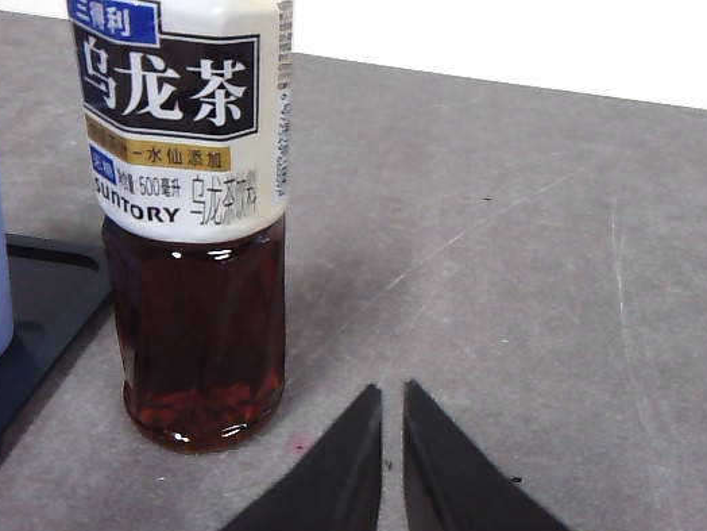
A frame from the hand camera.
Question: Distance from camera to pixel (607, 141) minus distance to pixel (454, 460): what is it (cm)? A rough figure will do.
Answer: Pixel (607, 141) sits deeper in the scene than pixel (454, 460), by 48 centimeters.

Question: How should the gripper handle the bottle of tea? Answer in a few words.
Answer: Grip its sides firmly, keep it upright.

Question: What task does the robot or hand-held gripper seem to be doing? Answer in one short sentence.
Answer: It seems to be approaching a bottled drink, perhaps to pick it up.

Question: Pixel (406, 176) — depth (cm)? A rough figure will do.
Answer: The camera depth at pixel (406, 176) is 46 centimeters.

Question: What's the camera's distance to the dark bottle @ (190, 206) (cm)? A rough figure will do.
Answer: Seen from the camera, the dark bottle @ (190, 206) lies at a depth of 18 centimeters.

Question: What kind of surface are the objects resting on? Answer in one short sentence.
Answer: They are on a flat grey surface with light scratches and a few small marks.

